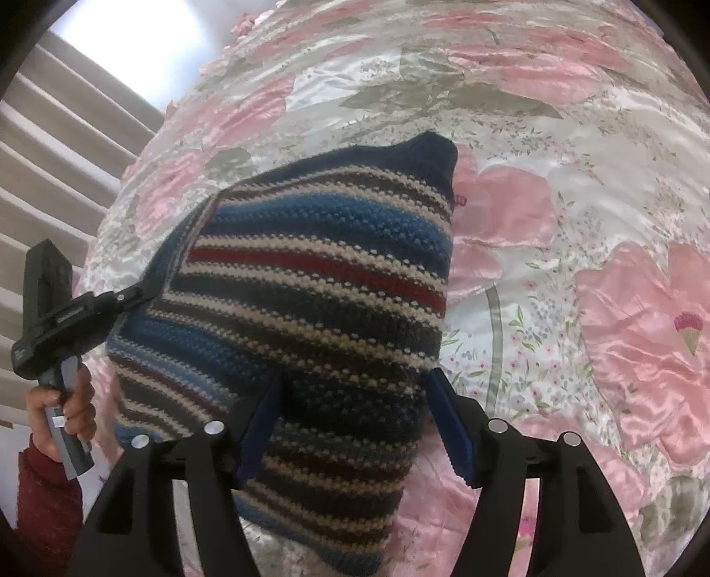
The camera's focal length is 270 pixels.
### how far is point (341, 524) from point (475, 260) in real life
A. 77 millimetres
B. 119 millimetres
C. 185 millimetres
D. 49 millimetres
C.

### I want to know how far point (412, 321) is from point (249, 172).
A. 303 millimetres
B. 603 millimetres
A.

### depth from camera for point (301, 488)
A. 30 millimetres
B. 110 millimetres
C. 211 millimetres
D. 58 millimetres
B.

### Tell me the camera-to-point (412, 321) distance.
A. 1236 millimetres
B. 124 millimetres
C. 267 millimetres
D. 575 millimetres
B.

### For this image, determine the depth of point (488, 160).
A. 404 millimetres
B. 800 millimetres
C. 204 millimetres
C.

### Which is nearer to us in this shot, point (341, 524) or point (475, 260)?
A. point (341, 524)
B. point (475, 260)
A.

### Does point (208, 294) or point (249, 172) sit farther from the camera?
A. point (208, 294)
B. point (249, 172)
B.

